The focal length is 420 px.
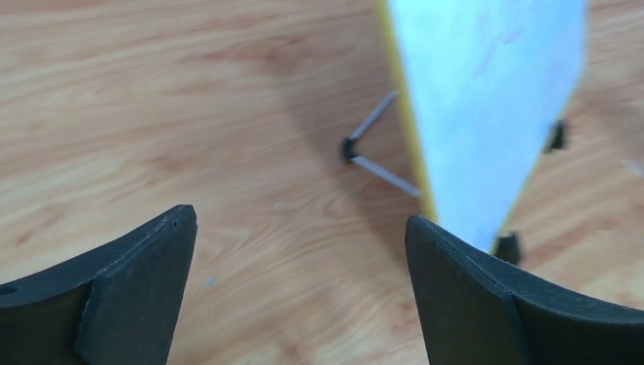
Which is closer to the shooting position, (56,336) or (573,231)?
(56,336)

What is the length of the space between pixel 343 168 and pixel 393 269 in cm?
9.5

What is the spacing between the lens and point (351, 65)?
1.433ft

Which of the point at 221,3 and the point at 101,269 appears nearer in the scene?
the point at 101,269

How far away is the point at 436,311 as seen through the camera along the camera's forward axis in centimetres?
11.7

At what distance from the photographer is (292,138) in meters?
0.376

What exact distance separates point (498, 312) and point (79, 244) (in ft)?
0.973

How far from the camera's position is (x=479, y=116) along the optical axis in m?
0.267

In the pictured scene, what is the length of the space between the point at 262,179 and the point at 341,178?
6.9 centimetres

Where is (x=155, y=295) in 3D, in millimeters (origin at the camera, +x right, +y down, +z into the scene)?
(-44, 30, 109)

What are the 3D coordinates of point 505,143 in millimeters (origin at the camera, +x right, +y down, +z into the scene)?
(136, -29, 318)

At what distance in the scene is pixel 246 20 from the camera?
44.0cm

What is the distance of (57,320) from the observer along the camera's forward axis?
65 millimetres

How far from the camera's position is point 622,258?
38.3cm

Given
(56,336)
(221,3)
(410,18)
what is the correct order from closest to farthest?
(56,336) < (410,18) < (221,3)

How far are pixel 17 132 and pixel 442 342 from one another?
358mm

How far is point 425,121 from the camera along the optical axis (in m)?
0.211
